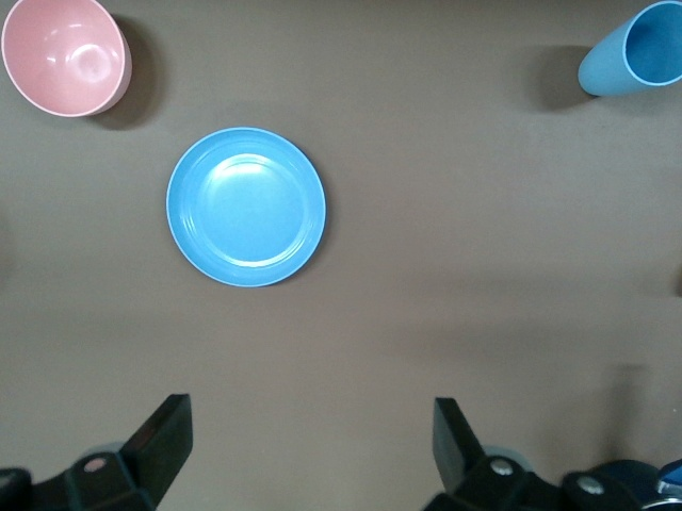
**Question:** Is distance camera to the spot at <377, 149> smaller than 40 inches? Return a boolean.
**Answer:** true

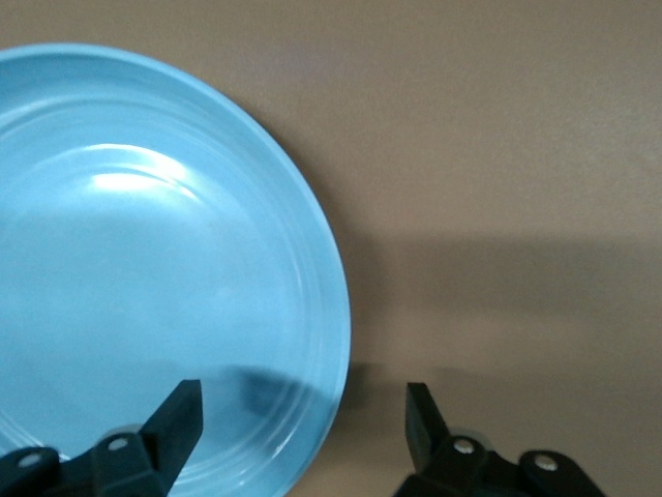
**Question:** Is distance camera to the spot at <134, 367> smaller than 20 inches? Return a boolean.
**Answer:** true

